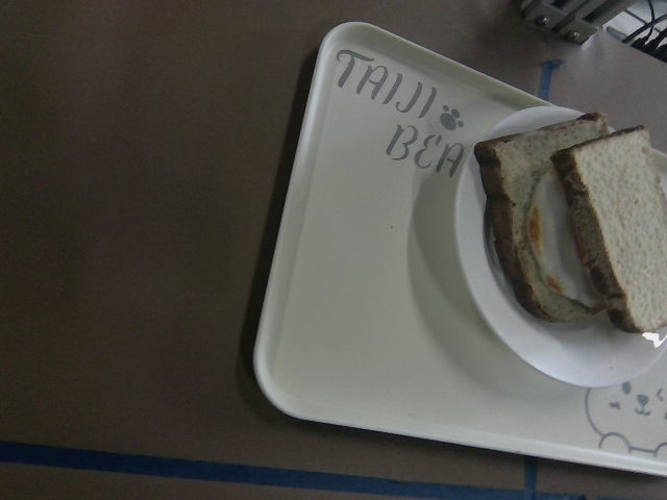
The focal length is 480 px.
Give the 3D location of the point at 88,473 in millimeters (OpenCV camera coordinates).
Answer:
(-130, 117, 255)

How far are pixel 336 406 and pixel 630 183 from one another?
0.808ft

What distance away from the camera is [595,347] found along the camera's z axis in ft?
1.10

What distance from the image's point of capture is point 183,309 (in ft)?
0.91

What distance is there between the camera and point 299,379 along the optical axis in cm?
29.5

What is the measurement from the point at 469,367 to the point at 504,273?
0.221ft

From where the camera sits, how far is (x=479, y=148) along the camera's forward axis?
0.32 meters

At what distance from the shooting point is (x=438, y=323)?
323mm

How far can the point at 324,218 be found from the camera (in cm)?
31.7

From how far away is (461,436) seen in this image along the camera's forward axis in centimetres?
30.7

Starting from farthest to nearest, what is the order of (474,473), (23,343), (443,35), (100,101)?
1. (443,35)
2. (474,473)
3. (100,101)
4. (23,343)

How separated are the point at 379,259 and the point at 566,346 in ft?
0.46

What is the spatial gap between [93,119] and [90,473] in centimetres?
19.7

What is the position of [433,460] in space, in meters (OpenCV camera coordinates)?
(0.062, 0.130, 0.302)

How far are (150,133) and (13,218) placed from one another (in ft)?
0.29

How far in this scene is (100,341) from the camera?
26.7 cm

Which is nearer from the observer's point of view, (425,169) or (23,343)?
(23,343)

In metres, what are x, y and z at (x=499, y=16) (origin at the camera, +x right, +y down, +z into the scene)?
(0.128, -0.182, 0.372)

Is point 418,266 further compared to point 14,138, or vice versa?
point 418,266

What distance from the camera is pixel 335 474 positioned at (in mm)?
283

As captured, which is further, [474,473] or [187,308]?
[474,473]

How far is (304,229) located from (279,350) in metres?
0.08

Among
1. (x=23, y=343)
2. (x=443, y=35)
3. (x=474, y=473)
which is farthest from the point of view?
(x=443, y=35)
